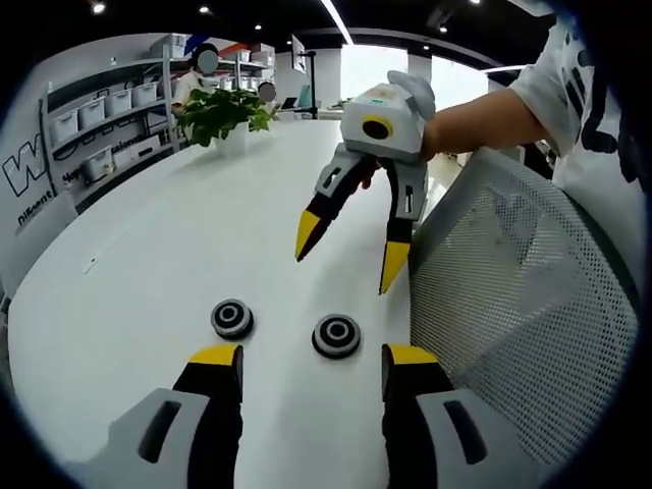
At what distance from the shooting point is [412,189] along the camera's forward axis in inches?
7.29

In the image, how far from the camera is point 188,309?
0.21 metres

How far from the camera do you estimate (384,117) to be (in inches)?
5.64

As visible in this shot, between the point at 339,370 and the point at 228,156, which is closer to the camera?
the point at 339,370

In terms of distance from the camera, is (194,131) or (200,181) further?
(194,131)

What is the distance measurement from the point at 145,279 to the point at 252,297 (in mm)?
186

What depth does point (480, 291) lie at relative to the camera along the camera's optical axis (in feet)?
0.59

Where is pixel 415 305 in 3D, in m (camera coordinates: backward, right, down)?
(-0.264, 0.126, 0.077)

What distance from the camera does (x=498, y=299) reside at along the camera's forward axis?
155mm

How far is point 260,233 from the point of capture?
32.7cm

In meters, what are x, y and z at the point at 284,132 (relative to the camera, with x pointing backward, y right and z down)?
(-1.099, -0.212, -0.657)

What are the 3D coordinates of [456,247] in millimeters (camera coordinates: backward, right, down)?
(-236, 172, -1)

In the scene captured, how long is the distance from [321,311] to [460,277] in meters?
0.17

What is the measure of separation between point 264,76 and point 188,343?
5.08 meters

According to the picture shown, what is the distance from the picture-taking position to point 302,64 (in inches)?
60.23

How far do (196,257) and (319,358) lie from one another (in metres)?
0.23

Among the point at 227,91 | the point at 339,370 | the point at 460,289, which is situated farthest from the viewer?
the point at 227,91

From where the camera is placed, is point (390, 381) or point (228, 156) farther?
point (228, 156)

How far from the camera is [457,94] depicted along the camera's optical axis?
3.38 m

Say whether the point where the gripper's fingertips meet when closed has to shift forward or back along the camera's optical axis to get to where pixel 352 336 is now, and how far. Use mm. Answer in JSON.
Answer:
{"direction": "forward", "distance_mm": 65}

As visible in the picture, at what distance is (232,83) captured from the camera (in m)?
2.51

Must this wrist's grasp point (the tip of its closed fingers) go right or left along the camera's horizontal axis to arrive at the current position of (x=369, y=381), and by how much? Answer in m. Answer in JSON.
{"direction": "right", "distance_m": 0.038}

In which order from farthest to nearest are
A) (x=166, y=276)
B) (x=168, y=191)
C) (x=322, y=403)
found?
(x=168, y=191)
(x=166, y=276)
(x=322, y=403)

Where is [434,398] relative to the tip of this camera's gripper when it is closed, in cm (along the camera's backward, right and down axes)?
(6.4, 3.4, -0.8)

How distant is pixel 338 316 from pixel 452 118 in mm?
285

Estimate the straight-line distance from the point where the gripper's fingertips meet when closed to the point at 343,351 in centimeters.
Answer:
6.6

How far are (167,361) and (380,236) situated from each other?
12.96 inches
